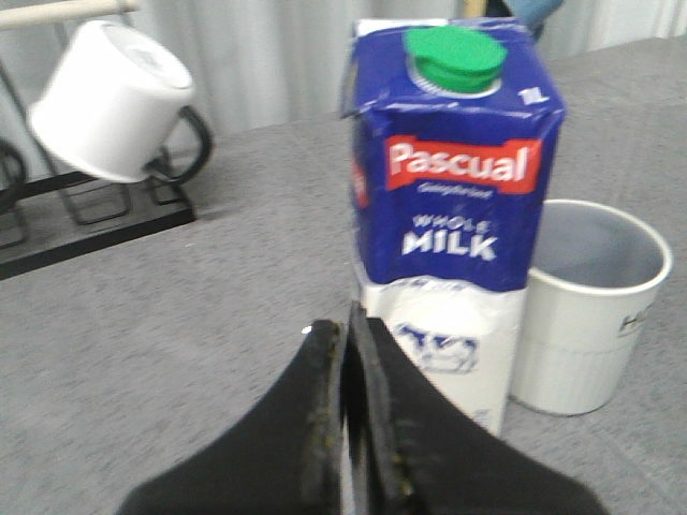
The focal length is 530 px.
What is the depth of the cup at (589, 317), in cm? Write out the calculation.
True span: about 11.8 cm
Opposite edges: (568, 414), (614, 208)
Span in the image = sqrt((614 - 568)^2 + (414 - 208)^2) = 211 px
Depth = focal length * true span / span in the image = 530 * 11.8 / 211 = 29.6 cm
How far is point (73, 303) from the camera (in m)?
0.39
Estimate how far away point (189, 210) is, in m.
0.47
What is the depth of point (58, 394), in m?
0.33
